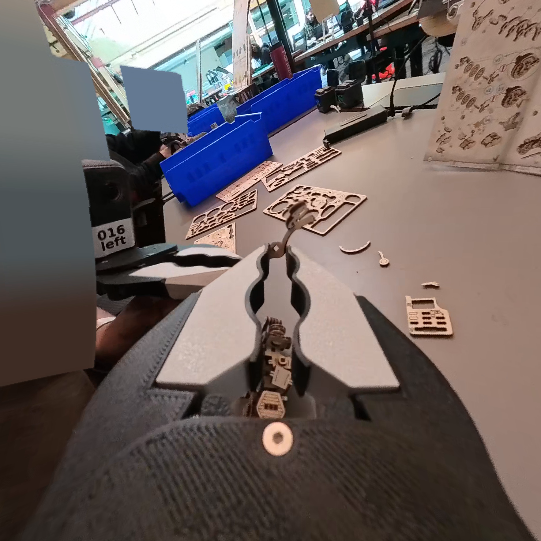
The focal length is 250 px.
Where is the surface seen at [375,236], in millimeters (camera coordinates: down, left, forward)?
(-40, -123, 283)

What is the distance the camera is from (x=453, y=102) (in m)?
0.284

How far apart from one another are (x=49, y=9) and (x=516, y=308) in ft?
22.111

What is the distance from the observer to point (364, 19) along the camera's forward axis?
1.884 m

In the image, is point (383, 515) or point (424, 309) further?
point (424, 309)

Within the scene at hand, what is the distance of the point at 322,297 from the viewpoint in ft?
0.304

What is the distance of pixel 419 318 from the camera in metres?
0.192

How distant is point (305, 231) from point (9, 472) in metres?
0.334

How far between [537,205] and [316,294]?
10.56 inches

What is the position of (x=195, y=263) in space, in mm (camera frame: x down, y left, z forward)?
(-6, 62, 208)

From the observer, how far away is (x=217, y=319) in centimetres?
8.4

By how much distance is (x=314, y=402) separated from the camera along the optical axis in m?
0.187

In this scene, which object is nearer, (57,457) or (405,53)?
(57,457)

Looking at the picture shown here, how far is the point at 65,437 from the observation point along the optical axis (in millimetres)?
184

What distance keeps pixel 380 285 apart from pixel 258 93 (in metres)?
1.124

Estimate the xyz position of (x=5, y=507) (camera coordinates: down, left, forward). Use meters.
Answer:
(0.126, 0.140, 0.137)

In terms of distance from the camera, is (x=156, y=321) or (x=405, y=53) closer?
(x=156, y=321)

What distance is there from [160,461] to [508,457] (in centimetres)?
17.5

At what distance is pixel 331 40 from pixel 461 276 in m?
2.814

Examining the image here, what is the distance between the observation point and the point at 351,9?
2.266 meters

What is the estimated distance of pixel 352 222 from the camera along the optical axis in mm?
320

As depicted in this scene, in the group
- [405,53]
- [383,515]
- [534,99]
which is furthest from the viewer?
[405,53]

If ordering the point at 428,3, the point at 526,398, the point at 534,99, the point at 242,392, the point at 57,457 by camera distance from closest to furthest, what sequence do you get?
the point at 242,392
the point at 526,398
the point at 57,457
the point at 534,99
the point at 428,3
